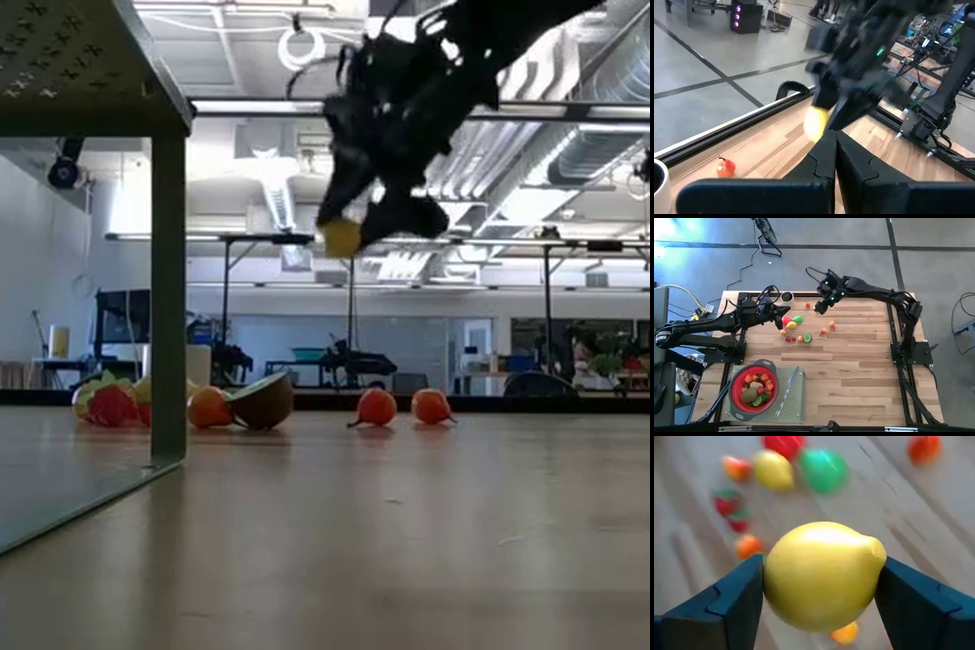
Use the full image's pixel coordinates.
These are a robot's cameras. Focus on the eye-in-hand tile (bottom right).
**How far should the jaws open to grab the yellow lemon at pixel (822, 572) in centimetres?**
4.1

